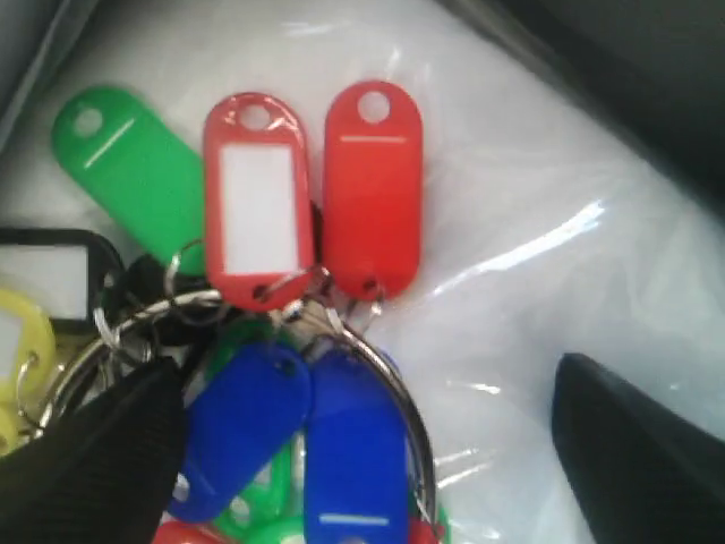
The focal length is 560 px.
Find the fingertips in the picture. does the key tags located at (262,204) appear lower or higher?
higher
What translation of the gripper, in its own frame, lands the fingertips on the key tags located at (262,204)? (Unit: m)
left 0.020 m, then up 0.042 m, then forward 0.001 m
